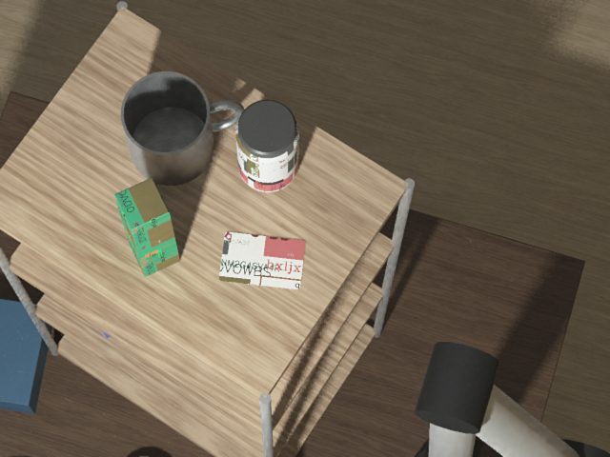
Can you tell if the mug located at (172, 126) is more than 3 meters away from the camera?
No.
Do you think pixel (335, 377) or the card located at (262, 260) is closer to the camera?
The card located at (262, 260).
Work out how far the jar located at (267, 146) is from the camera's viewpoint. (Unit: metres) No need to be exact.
1.8 meters.
